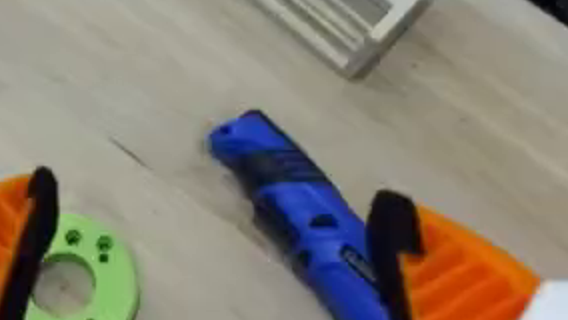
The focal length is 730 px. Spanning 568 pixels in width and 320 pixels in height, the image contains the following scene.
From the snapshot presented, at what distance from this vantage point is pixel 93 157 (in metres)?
0.465

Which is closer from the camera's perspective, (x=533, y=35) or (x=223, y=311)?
(x=223, y=311)

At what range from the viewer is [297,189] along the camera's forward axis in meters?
0.454

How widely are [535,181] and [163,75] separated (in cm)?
27.9

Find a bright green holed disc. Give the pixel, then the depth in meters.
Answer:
[73, 289], 0.426 meters

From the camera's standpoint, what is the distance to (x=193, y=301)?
0.447 metres

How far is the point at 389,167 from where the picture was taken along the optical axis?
525 mm

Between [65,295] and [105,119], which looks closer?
[65,295]

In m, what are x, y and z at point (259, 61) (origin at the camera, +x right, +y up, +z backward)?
(-0.019, 0.071, -0.530)

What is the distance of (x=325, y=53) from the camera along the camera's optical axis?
538 millimetres

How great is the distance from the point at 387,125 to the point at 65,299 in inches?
10.12

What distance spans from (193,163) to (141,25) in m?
0.111

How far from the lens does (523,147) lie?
0.564m

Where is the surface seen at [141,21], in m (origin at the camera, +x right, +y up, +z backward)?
(-0.103, 0.100, -0.516)

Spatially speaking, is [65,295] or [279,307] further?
[279,307]

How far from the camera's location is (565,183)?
561 millimetres

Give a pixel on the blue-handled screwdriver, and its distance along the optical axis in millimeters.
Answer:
[319, 239], 443 millimeters

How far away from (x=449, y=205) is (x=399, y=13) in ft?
0.450

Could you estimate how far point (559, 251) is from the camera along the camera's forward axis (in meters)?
0.537
